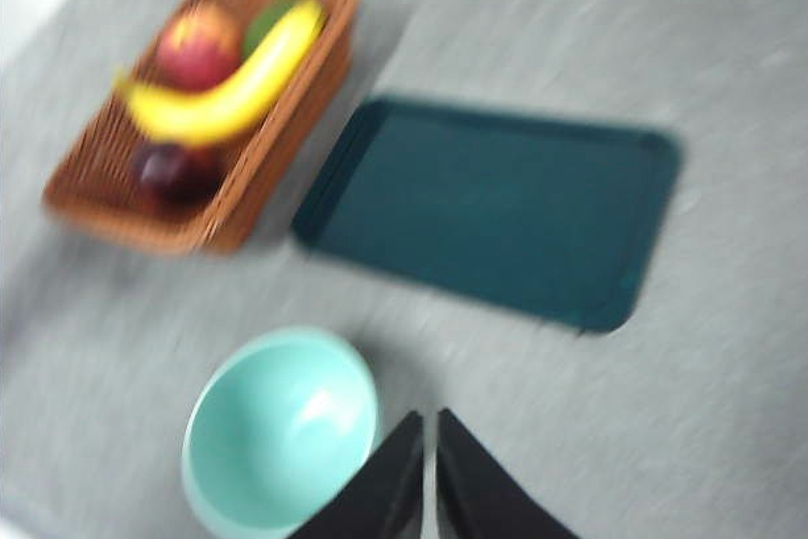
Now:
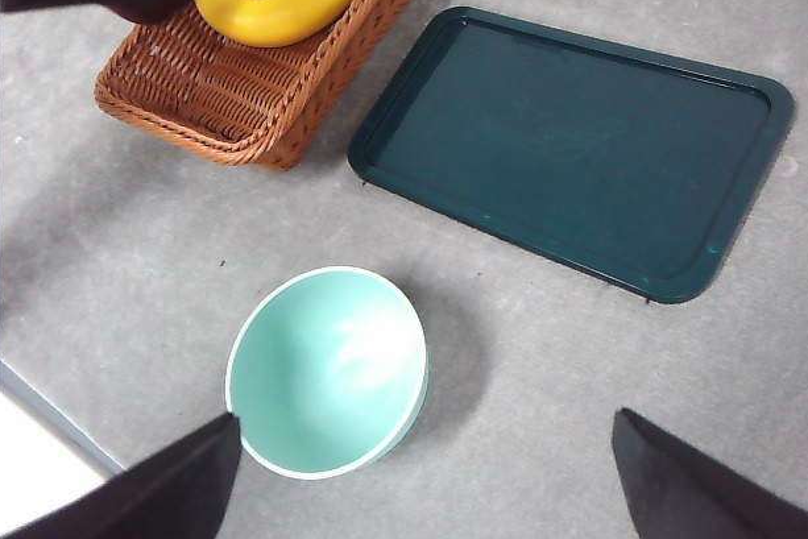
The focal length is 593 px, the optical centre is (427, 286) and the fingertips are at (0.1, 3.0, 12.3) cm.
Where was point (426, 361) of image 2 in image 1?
[378, 415]
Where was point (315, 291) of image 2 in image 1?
[267, 363]
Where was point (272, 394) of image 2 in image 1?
[231, 465]
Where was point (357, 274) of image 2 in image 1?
[306, 342]
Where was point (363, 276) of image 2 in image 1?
[311, 343]
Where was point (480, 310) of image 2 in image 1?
[428, 361]
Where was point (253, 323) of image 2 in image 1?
[206, 399]
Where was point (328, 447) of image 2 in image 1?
[291, 506]
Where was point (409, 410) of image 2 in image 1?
[364, 461]
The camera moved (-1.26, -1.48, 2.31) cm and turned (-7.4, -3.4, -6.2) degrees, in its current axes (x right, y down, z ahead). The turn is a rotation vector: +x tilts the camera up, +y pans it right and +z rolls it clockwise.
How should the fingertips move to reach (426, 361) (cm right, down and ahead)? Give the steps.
Match in image 1: (378, 415)
Lens distortion: small
Without the rotation = (378, 415) rotated by (7.4, 3.4, 6.2) degrees = (405, 332)
Shift in y = 332 − 361 = -29 px
Pixels from centre = 332 − 286 = 46 px
Depth = (focal length × move down − pixels from centre × move ahead) / shift = (593 × (-1.48) − 46 × 2.31) / (-29) = (-877.64 − 106.26) / (-29) = -983.9 / (-29) = 33.9 cm
Right of the camera = (x − centre x) × depth / focal length = (426 − 427) × 33.9 / 593 = -0.1 cm
Down from the camera = (y − centre y) × depth / focal length = (361 − 286) × 33.9 / 593 = 4.3 cm
From the fingertips = (right, down, depth) − fingertips = (-0.1, 4.3, 33.9) − (0.1, 3.0, 12.3) = (-0.2, 1.3, 21.6) cm
Would the fingertips close on that exact spot? no
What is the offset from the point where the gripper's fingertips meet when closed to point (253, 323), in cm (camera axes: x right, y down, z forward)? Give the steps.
Match in image 1: (206, 399)
Lens distortion: small
Without the rotation = (206, 399) rotated by (7.4, 3.4, 6.2) degrees = (241, 298)
Shift in y = 298 − 323 = -25 px
Pixels from centre = 298 − 286 = 12 px
Depth = (focal length × move down − pixels from centre × move ahead) / shift = (593 × (-1.48) − 12 × 2.31) / (-25) = (-877.64 − 27.72) / (-25) = -905.36 / (-25) = 36.2 cm
Right of the camera = (x − centre x) × depth / focal length = (253 − 427) × 36.2 / 593 = -10.6 cm
Down from the camera = (y − centre y) × depth / focal length = (323 − 286) × 36.2 / 593 = 2.3 cm
From the fingertips = (right, down, depth) − fingertips = (-10.6, 2.3, 36.2) − (0.1, 3.0, 12.3) = (-10.7, -0.7, 23.9) cm
Would the fingertips close on that exact spot? no
